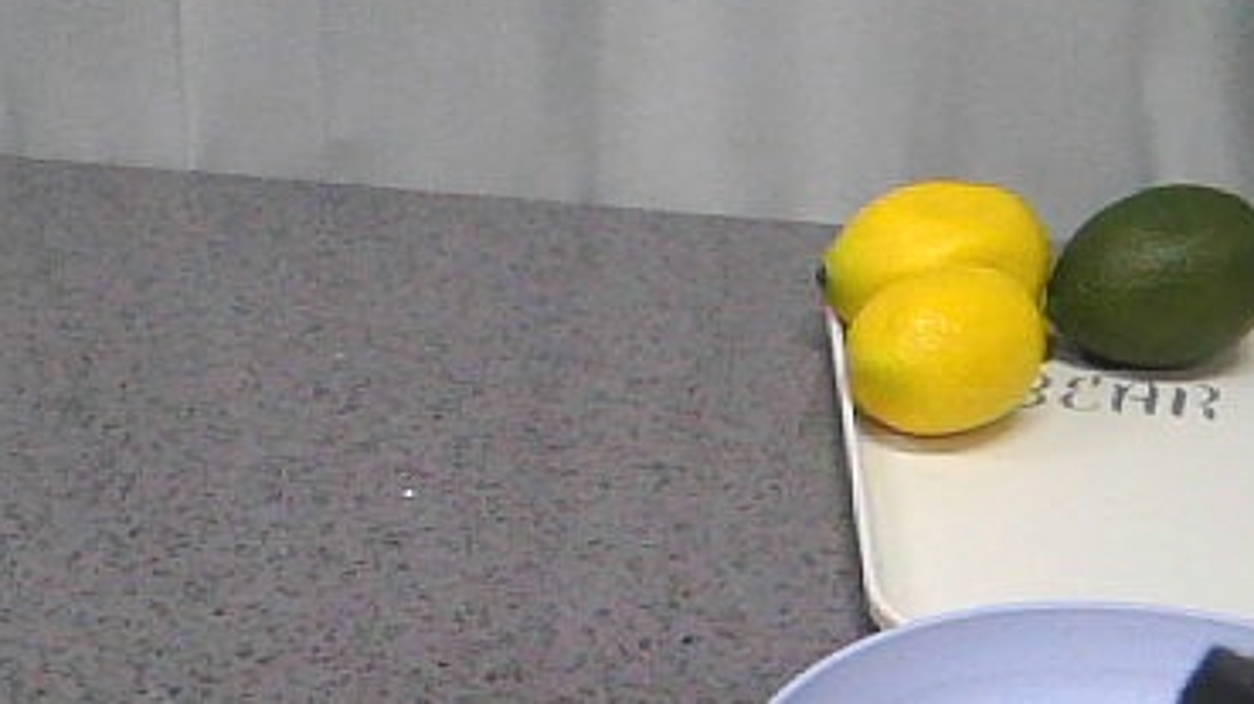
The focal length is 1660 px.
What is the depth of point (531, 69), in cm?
73.4
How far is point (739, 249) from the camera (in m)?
0.727
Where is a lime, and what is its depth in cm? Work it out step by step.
Pixel: (1167, 277)
Opposite edges: (1123, 198), (1203, 360)
Apparent span = √((1203 - 1123)² + (360 - 198)²) = 181 px
Physical span ≈ 6.6 cm
Distance from the camera = focal length · physical span / apparent span = 1660 · 6.6 / 181 = 60.5 cm
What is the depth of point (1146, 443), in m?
0.583
